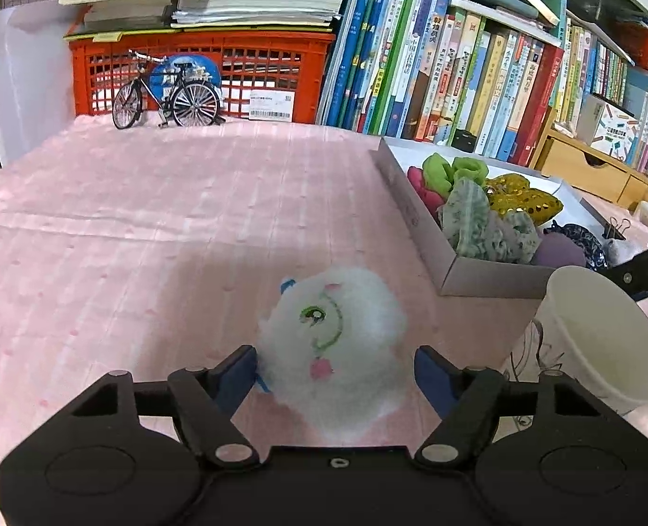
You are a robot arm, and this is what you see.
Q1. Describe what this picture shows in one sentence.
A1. A black gripper reaches towards a fluffy white toy on a pink cloth, with a model bicycle, a plastic crate, a row of books, a cup and a shallow box of scrunchies around it.

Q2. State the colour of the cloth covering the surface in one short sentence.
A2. The cloth is light pink.

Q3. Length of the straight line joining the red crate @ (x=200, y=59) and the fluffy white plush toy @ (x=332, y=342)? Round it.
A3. Best guess: 0.41 meters.

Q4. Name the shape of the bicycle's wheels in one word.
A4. Round

